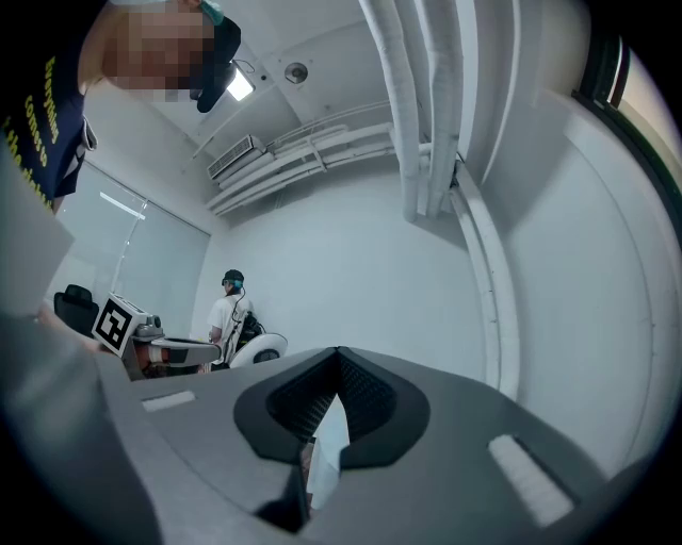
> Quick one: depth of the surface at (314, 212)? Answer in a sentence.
Along the camera's viewing axis, the surface at (314, 212) is 180.2 cm out.
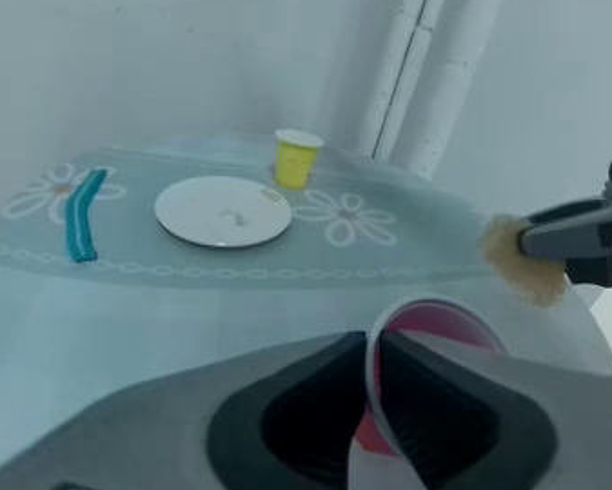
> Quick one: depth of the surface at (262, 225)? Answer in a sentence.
Along the camera's viewing axis, the surface at (262, 225) is 31.9 cm out.
